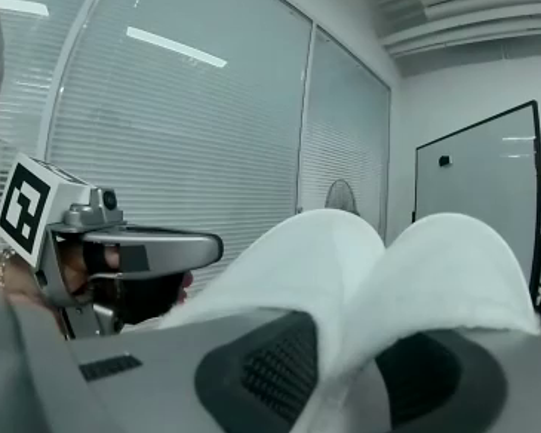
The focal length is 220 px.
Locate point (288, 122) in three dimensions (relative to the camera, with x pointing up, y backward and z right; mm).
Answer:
(492, -1130, 73)

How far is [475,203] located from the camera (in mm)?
851

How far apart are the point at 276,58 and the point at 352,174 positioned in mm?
898

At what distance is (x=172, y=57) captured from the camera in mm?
785

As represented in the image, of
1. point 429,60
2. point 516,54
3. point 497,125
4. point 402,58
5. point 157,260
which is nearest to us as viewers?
point 157,260

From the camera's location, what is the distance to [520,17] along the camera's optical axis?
548 mm

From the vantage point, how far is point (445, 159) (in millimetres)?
1089

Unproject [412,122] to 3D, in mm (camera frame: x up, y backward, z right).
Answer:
(951, -1788, 1377)

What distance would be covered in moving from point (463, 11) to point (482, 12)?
0.16 meters

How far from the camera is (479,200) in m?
0.82

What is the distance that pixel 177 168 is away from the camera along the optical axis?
2.908 ft

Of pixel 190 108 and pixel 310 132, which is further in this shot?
pixel 310 132

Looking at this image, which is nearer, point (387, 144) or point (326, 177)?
point (326, 177)

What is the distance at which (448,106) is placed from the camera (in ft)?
4.83

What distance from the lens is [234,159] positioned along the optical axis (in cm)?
101.1

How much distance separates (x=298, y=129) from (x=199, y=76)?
0.57 meters

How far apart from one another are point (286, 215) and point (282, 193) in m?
0.12

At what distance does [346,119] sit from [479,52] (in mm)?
1633

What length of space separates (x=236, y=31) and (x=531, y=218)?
1554mm

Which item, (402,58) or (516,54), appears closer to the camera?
(516,54)

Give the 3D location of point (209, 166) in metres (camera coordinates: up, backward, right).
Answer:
(0.198, -0.954, -0.256)

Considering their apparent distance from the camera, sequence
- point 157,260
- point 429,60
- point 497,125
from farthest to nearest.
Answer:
point 429,60, point 497,125, point 157,260

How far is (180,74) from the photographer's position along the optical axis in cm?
81.9
